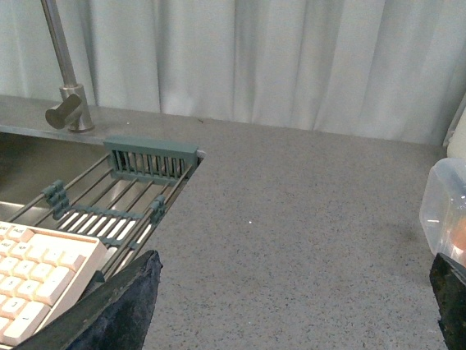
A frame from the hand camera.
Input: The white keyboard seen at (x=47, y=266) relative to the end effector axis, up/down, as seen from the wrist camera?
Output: 0.145 meters down
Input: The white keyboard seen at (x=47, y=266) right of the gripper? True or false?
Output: false
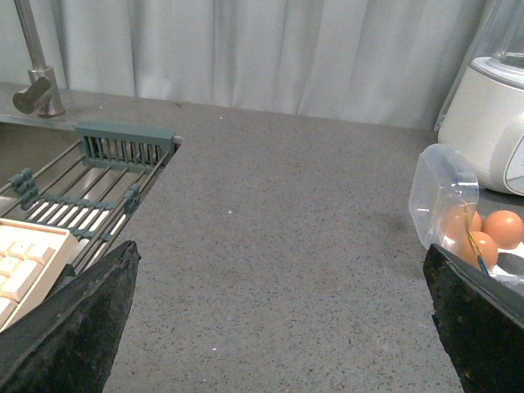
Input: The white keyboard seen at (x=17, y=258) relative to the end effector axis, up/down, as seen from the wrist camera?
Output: 0.147 meters down
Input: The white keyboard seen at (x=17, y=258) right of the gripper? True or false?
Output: false
